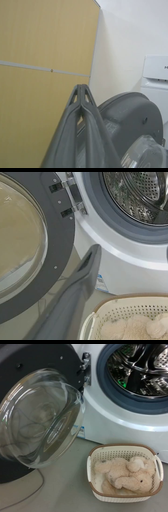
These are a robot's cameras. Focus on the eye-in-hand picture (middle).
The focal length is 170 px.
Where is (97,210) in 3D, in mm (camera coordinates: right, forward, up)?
(39, 491, 135)

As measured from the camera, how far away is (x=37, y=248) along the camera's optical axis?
0.490 meters

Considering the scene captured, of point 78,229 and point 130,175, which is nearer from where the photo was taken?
point 78,229

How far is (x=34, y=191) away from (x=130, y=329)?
0.451m

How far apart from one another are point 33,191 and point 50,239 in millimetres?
132

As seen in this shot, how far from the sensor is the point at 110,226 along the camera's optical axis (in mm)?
504

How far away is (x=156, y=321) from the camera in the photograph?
17.16 inches

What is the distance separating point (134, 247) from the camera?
0.485 m

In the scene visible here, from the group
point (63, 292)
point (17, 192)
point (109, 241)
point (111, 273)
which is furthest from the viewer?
point (111, 273)

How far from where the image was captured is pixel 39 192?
43.7 centimetres

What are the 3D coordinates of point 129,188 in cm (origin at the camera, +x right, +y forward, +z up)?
(20.7, 72.8, 31.7)

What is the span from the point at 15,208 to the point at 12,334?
0.610 metres

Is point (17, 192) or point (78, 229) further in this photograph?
point (78, 229)

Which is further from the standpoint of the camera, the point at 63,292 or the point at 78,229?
the point at 78,229

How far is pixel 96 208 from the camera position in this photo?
0.492m

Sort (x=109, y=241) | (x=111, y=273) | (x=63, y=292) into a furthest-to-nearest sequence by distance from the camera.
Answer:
(x=111, y=273) > (x=109, y=241) > (x=63, y=292)

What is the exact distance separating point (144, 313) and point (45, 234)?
15.70 inches

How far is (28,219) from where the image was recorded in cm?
45.3

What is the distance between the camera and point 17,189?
414mm

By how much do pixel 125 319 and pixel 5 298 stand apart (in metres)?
0.357

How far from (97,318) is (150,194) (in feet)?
1.872

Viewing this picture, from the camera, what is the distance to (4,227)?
441mm

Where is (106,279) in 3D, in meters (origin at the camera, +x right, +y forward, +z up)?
(0.089, 0.674, -0.094)
